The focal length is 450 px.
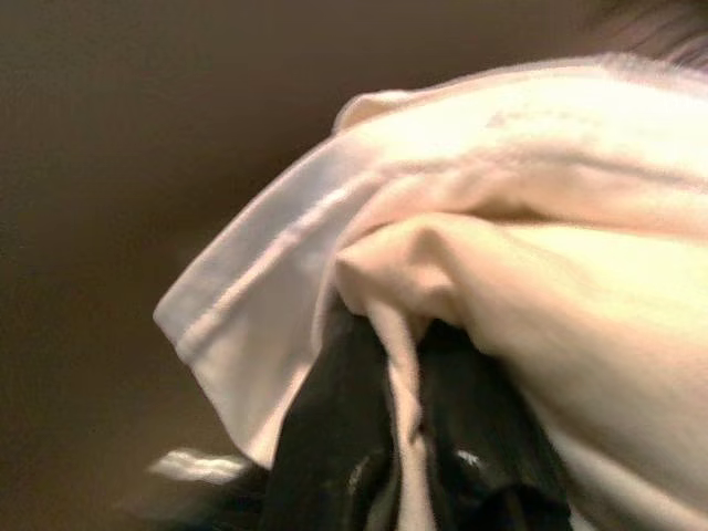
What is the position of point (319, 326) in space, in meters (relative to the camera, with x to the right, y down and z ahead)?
(-0.007, 0.011, 0.079)

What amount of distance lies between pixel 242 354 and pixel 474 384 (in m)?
0.061

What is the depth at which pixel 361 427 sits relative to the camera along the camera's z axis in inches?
2.26

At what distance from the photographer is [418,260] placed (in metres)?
0.066

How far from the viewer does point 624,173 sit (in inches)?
2.68

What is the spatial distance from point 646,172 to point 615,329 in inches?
1.09

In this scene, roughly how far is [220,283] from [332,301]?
0.124 ft

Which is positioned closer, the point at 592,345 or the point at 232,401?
the point at 592,345

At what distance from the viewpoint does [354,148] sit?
3.36 inches

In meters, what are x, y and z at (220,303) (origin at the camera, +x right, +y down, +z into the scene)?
(-0.032, 0.009, 0.104)

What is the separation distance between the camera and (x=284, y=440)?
0.199ft

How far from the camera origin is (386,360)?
0.215ft

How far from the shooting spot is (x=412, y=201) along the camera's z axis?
7.4cm

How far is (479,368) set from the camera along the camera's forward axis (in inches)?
2.46

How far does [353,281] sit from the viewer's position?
7.0cm

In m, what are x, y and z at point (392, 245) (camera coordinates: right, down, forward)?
(0.005, -0.003, 0.067)

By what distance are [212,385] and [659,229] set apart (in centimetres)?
9.6

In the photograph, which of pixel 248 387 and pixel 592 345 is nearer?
pixel 592 345

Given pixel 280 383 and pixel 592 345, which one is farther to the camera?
pixel 280 383

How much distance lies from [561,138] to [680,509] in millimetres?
56

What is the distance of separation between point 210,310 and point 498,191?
0.069 metres
